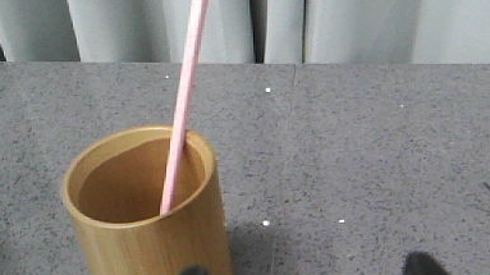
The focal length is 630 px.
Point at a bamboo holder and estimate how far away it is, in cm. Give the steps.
Position in the image: (136, 248)
Endpoints: (83, 251), (225, 230)
Size in the image = √((225 - 83)² + (251 - 230)²) = 144 px
True size ≈ 7.3 cm
Depth = focal length · true size / size in the image = 630 · 7.3 / 144 = 31.9 cm
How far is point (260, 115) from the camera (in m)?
0.594
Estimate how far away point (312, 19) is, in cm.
64.0
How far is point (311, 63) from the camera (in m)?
0.668
